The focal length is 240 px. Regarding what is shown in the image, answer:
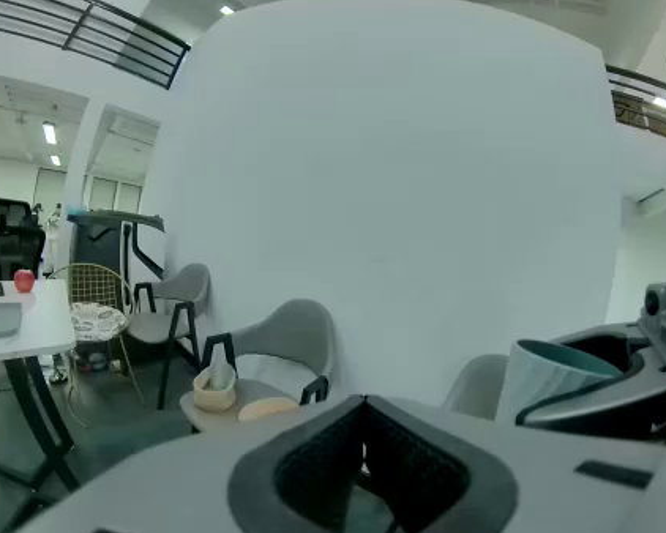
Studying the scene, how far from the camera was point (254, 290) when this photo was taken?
118.7cm

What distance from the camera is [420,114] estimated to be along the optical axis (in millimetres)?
774

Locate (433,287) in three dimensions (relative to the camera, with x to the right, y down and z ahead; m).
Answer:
(0.324, 0.068, 0.727)

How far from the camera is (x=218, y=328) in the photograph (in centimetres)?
136.5

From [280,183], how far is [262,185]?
128 mm

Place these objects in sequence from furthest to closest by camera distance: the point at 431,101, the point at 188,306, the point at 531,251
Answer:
the point at 188,306
the point at 431,101
the point at 531,251

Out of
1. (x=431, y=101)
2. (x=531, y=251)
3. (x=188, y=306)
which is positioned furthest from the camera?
(x=188, y=306)

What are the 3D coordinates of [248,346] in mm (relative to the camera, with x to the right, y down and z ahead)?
(-359, 330, 953)

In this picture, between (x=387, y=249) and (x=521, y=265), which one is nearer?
(x=521, y=265)

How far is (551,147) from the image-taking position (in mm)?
531

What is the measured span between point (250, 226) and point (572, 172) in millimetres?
1371

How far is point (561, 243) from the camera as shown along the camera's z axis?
0.518m

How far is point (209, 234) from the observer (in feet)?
4.810

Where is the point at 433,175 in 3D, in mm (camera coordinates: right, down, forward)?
(335, -315, 745)

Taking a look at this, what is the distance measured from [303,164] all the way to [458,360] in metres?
1.019

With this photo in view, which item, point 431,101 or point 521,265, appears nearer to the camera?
point 521,265

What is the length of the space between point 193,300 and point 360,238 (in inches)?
43.64

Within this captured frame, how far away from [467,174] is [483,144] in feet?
0.399

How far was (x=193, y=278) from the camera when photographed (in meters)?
1.432

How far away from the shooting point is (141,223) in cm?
141.8

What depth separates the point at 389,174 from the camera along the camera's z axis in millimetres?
833

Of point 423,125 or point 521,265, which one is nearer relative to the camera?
point 521,265

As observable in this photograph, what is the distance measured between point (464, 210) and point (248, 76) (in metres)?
1.719
